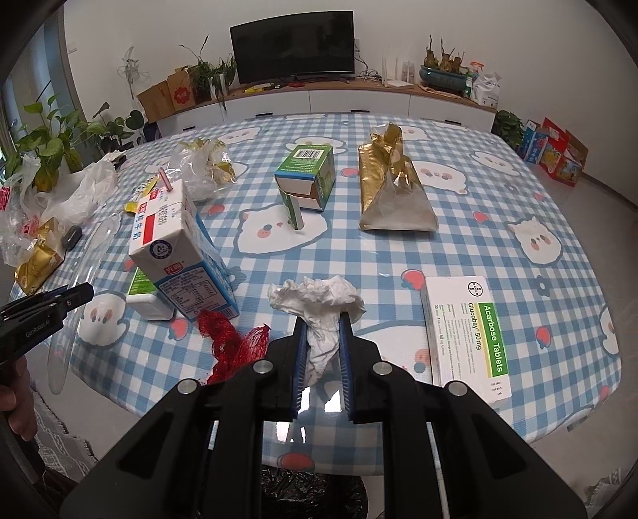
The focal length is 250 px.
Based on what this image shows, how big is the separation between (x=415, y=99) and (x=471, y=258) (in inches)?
51.36

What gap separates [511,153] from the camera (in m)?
0.396

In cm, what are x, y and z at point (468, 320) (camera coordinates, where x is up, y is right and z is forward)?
(-4.7, 11.2, 16.4)

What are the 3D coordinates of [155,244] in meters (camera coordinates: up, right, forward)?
(0.009, -0.097, 0.116)

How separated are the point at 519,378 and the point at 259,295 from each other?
0.250 meters

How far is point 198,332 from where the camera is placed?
0.635ft

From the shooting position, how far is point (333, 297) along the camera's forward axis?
0.106 meters

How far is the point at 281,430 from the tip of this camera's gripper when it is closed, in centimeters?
9.3

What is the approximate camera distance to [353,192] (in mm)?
300

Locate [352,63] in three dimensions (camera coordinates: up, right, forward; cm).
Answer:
(114.5, 15.7, 109.3)

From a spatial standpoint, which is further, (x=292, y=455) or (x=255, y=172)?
(x=255, y=172)

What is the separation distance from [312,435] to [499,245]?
0.273 m

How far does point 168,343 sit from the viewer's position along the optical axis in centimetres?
18.6

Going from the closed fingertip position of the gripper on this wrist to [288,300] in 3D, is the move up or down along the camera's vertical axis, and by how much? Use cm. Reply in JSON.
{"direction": "up", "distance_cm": 1.8}

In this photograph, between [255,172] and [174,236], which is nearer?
[174,236]

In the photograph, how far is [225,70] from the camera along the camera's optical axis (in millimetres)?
1106

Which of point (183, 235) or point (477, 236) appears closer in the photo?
point (183, 235)

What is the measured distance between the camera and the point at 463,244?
0.788 feet

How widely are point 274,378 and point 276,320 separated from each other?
0.131 m

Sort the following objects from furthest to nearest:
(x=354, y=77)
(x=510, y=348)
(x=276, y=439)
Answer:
(x=354, y=77)
(x=510, y=348)
(x=276, y=439)

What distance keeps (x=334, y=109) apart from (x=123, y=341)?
1438 mm

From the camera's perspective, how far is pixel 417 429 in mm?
47

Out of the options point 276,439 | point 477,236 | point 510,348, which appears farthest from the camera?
point 477,236

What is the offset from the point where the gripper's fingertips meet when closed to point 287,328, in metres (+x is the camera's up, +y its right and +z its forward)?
(-0.019, -0.032, 0.066)

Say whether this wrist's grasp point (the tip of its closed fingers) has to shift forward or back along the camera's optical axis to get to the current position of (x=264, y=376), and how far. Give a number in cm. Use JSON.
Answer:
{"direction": "back", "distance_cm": 5.9}

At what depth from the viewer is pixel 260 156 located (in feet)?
1.232

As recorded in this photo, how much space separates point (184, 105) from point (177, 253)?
1.665 metres
